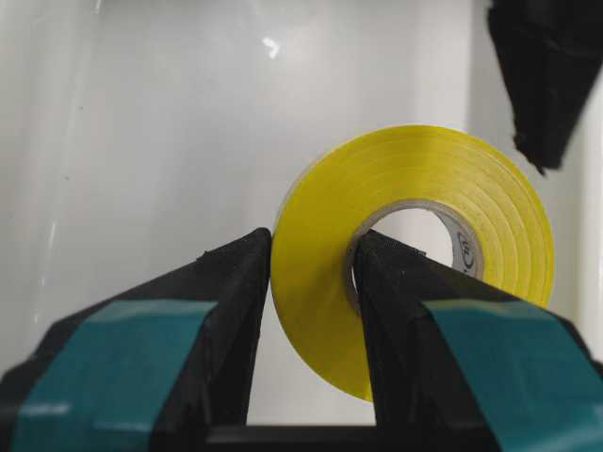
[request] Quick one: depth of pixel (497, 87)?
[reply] Close to 22.9 centimeters.
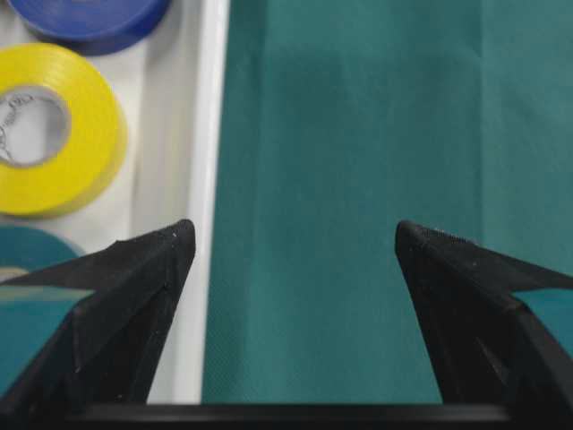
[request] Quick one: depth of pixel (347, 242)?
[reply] Close to 25.4 centimeters.
